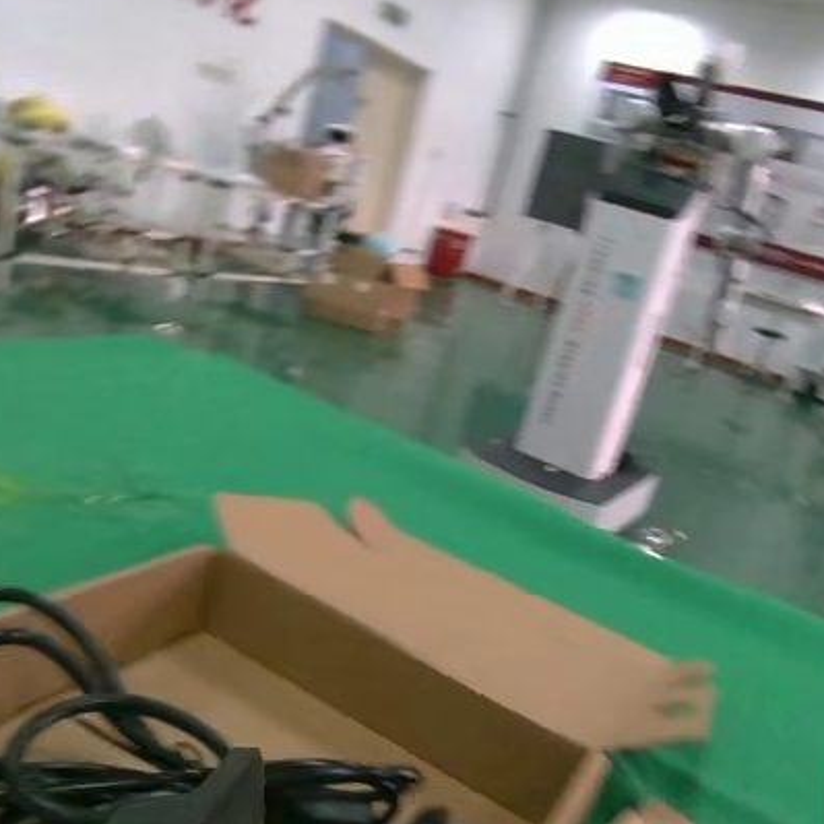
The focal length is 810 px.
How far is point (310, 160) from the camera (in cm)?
517.9
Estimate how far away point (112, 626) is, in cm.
39.9
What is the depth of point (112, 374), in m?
0.826
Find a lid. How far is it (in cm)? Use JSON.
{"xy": [566, 672], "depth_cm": 49.4}
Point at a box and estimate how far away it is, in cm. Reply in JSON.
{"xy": [368, 294], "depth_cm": 514.9}
